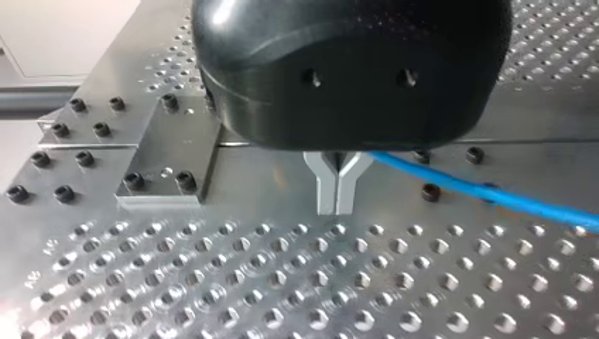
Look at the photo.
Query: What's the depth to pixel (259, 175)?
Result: Depth: 25.7 cm.
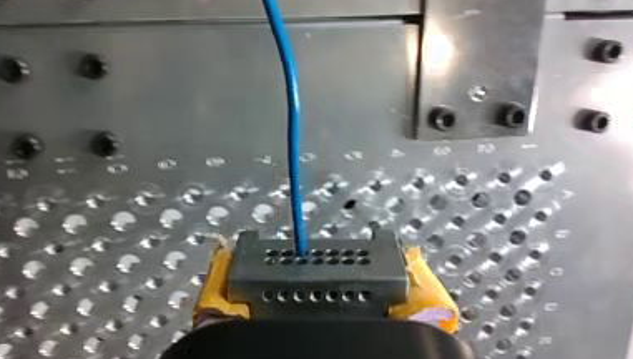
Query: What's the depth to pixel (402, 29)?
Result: Depth: 20.6 cm.
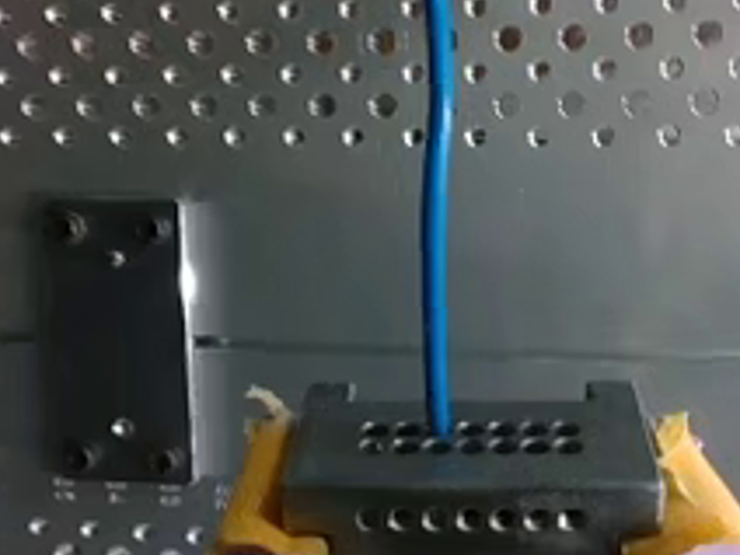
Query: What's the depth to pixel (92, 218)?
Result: Depth: 36.4 cm.
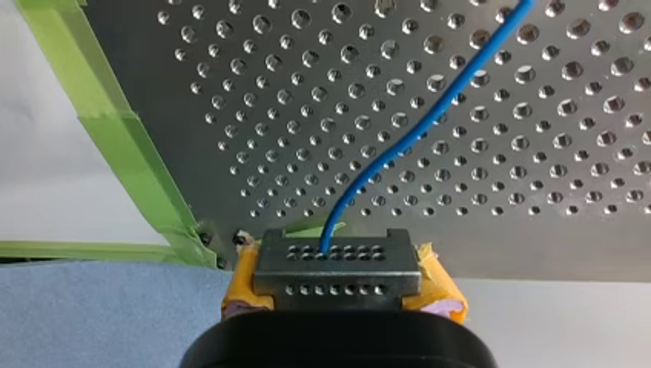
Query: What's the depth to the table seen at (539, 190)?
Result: Depth: 26.7 cm.
